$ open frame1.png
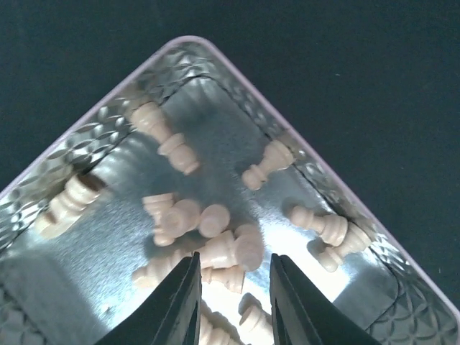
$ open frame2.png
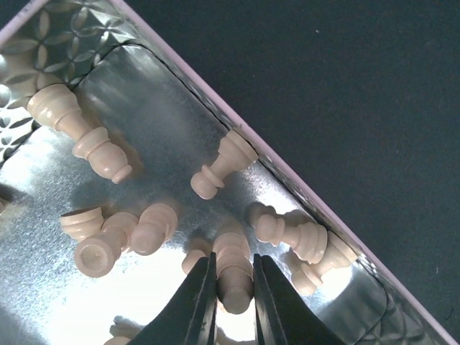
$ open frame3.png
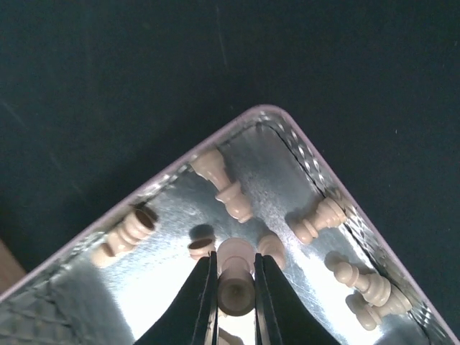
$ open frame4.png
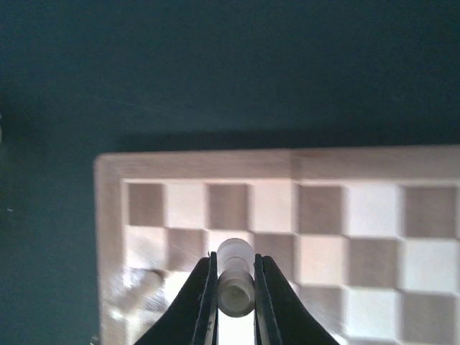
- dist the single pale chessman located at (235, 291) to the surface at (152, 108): 17.4 centimeters
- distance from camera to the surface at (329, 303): 17.0 centimeters
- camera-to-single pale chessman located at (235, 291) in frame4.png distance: 8.2 centimeters
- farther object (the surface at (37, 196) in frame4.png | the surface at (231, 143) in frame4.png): the surface at (37, 196) in frame4.png
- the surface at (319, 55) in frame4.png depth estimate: 19.1 centimeters
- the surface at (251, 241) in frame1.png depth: 13.5 centimeters
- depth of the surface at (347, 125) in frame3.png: 16.7 centimeters
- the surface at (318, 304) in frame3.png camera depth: 16.4 centimeters
